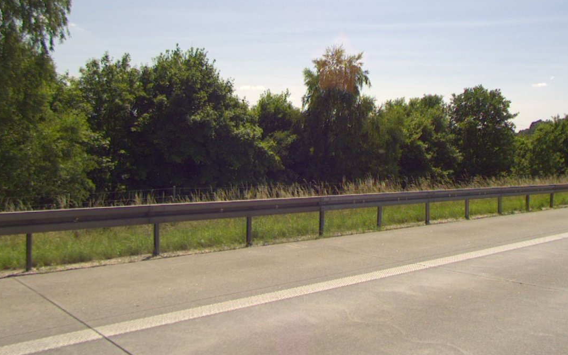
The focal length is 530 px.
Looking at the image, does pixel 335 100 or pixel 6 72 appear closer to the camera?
pixel 6 72

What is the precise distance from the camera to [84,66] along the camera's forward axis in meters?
34.2

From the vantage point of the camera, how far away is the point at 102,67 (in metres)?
34.2

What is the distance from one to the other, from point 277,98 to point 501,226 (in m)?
28.9

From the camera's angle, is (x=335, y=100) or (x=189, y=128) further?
(x=335, y=100)

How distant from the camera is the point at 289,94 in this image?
133 feet

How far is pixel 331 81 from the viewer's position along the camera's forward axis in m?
37.5

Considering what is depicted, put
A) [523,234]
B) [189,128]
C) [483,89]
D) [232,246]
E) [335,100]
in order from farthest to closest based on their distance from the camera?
1. [483,89]
2. [335,100]
3. [189,128]
4. [523,234]
5. [232,246]

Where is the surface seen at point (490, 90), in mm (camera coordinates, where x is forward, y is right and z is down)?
(58805, 22998, -9313)

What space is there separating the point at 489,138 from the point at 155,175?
37793 millimetres

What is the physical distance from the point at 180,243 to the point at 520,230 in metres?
7.44

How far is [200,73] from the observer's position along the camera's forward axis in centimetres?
3422

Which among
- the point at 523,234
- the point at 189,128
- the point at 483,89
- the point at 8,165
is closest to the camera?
the point at 523,234

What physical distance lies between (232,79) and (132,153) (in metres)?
8.10

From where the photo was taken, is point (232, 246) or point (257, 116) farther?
point (257, 116)

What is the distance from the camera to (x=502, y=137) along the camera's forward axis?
53.5 meters

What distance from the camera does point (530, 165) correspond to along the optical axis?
155 feet

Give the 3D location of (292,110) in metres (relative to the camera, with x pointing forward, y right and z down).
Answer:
(39.09, 0.66, -4.80)

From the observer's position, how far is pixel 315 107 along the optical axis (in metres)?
39.1

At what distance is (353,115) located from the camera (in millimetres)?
37713

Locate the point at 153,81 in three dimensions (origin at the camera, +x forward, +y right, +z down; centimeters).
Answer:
(3508, -871, -622)

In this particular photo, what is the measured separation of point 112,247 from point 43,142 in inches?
490

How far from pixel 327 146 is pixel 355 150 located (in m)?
2.25
